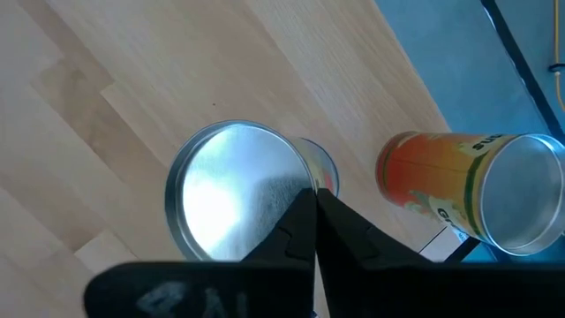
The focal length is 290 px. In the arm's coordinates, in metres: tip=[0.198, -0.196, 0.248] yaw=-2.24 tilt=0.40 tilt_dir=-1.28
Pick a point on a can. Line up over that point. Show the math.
Can: pixel (478, 181)
Spot straight below the gripper: (261, 175)
Error right in the picture ≈ 0.102 m
Error up in the picture ≈ 0.004 m
Picture right, in the arm's axes = (cos(yaw), sin(yaw)) = (cos(-2.24), sin(-2.24)) = (-0.620, -0.784)
Picture up, in the arm's axes = (-sin(yaw), cos(yaw)) = (0.784, -0.620)
Move = error right · picture right + error up · picture up = 0.102 · (-0.620, -0.784) + 0.004 · (0.784, -0.620) = (-0.060, -0.082) m
New position = tip + move = (0.198, -0.196) + (-0.060, -0.082) = (0.138, -0.278) m
Length of the move = √((-0.060)² + (-0.082)²) = 0.102 m
Lined up before moving (within 0.02 m)? 0.102 ≥ 0.02, so no
